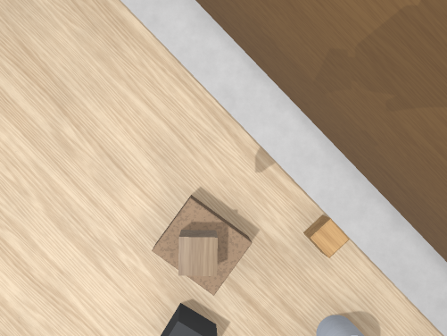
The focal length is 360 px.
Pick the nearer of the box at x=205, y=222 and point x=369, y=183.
the box at x=205, y=222
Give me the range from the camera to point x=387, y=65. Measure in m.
around 0.695 metres
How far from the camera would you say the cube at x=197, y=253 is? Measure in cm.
around 30.7 centimetres
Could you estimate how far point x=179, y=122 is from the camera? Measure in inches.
around 14.5 inches
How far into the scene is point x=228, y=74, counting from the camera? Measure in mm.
around 1261 millimetres
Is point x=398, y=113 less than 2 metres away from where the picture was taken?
yes
